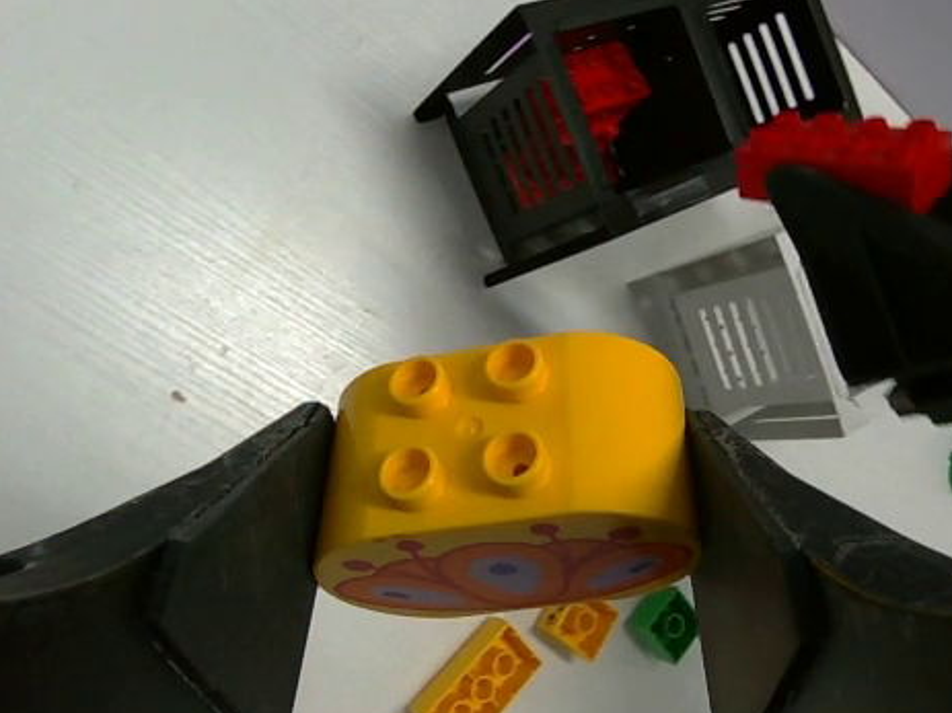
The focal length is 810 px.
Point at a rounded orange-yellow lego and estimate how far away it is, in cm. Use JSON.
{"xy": [506, 453], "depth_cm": 11.8}
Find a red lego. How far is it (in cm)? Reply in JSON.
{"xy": [844, 155], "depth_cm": 26.6}
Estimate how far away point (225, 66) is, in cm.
40.5
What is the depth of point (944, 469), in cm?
63.6
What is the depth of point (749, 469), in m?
0.110
